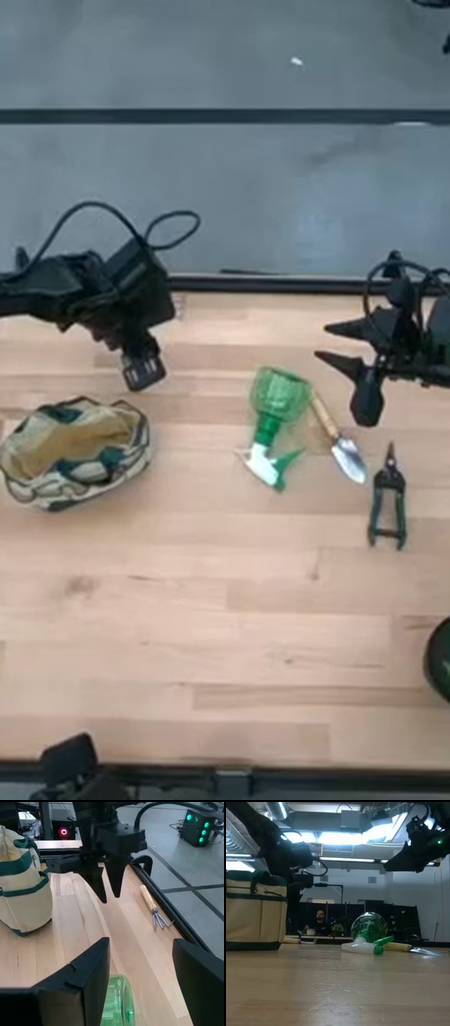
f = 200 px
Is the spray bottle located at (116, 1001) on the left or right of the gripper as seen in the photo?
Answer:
The lateral correction needed for the spray bottle located at (116, 1001) is to the left.
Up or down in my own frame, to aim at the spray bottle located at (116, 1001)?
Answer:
In the camera picture, the vertical way to aim at the spray bottle located at (116, 1001) is down.
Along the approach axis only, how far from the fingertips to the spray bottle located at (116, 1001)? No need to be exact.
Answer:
The approach-axis offset between the TCP and the spray bottle located at (116, 1001) is 3 in.
